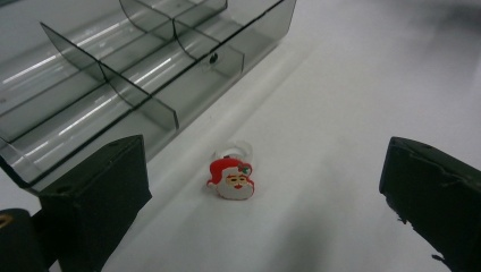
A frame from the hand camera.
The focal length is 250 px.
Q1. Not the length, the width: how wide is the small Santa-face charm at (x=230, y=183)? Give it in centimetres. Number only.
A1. 2.0

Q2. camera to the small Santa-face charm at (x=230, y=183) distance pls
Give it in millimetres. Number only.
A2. 116

